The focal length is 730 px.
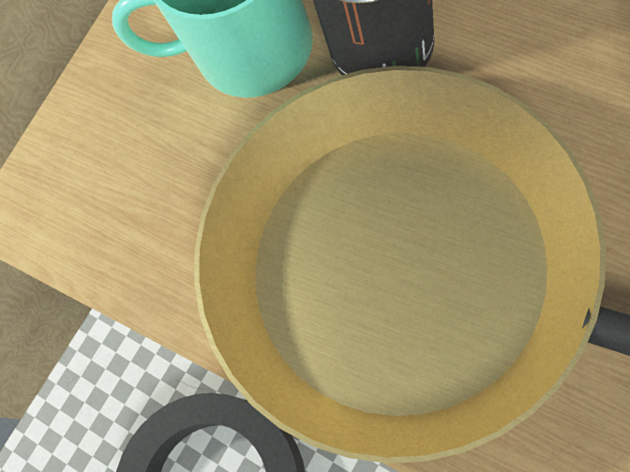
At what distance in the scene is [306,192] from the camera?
48.8 centimetres

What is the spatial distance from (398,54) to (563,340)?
0.667 feet

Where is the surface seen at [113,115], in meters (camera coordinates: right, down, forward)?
(-0.147, -0.088, 0.538)

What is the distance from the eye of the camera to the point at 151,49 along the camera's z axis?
50.8cm

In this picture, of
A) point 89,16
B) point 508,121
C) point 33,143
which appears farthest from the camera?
point 89,16

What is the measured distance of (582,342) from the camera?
0.388 metres

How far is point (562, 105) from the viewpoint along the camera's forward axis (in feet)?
1.565

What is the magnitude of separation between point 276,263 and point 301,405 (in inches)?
3.80

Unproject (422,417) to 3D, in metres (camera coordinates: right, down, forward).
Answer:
(0.064, 0.107, 0.428)

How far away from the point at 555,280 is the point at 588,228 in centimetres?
4.0

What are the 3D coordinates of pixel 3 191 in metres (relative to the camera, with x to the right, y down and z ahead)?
(-0.225, -0.032, 0.536)

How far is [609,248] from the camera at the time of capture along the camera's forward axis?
1.456 ft

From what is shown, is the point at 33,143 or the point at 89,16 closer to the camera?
the point at 33,143

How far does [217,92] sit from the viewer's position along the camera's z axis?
52.8cm

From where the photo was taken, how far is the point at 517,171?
45.7cm

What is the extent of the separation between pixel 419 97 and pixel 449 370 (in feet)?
0.570

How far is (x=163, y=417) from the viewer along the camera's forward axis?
44.2cm

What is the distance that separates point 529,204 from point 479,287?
2.46 inches

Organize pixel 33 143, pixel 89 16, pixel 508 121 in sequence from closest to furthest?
pixel 508 121, pixel 33 143, pixel 89 16

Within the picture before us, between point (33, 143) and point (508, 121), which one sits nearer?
point (508, 121)

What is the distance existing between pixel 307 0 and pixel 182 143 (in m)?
0.141

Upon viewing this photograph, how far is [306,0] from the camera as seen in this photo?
537mm
